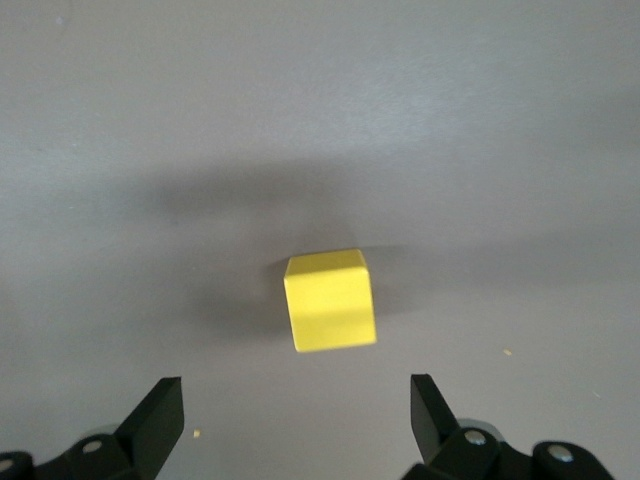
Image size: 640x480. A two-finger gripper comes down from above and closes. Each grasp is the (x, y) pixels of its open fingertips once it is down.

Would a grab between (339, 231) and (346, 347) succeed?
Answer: Yes

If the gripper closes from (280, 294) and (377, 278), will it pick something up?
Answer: Yes

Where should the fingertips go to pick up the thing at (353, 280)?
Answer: [[276, 299], [384, 287]]

